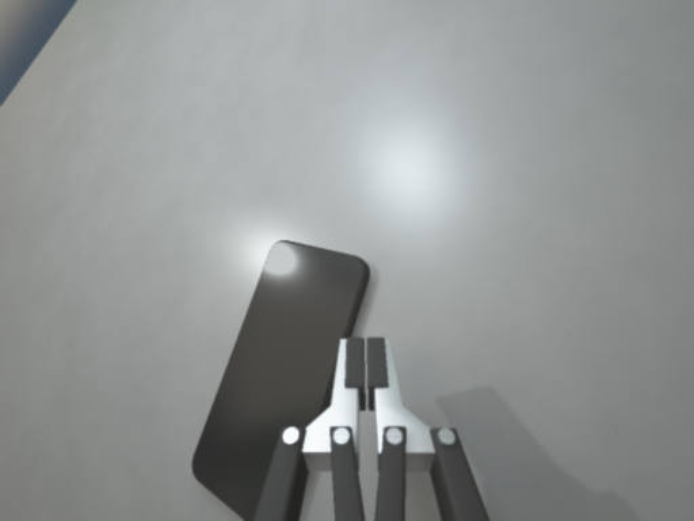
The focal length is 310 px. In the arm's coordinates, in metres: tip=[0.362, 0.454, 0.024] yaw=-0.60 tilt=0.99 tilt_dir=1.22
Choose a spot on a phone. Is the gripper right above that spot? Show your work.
Phone: at (278, 367)
Going straight down, the gripper lands at: (392, 352)
Gap right in the picture ≈ -0.065 m
Gap up in the picture ≈ -0.007 m
Picture right, in the arm's axes = (cos(yaw), sin(yaw)) = (cos(-0.60), sin(-0.60)) = (0.825, -0.565)
Picture up, in the arm's axes = (-sin(yaw), cos(yaw)) = (0.565, 0.825)
Move = gap right * picture right + gap up * picture up = -0.065 * (0.825, -0.565) + (-0.007) * (0.565, 0.825) = (-0.058, 0.031) m
Target = tip + move = (0.362, 0.454) + (-0.058, 0.031) = (0.304, 0.485) m
Distance to move = sqrt((-0.058)^2 + 0.031^2) = 0.066 m
Lined up (within 0.02 m)? 0.066 >= 0.02, so no
